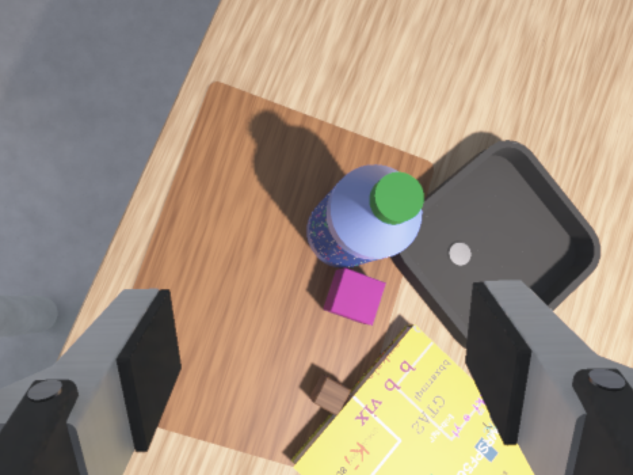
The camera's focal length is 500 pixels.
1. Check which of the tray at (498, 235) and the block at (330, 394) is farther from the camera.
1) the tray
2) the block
1) the tray
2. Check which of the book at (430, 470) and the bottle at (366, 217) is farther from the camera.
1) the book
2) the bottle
1) the book
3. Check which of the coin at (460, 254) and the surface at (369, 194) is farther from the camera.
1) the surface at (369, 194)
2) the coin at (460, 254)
2) the coin at (460, 254)
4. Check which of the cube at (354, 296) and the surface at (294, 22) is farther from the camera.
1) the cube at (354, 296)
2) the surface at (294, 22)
2) the surface at (294, 22)
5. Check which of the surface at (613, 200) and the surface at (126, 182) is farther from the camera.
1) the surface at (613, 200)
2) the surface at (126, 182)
2) the surface at (126, 182)
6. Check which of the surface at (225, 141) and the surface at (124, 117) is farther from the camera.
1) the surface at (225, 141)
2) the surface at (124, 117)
2) the surface at (124, 117)
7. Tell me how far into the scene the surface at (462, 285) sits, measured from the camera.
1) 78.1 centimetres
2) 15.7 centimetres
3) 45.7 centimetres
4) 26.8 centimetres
3) 45.7 centimetres
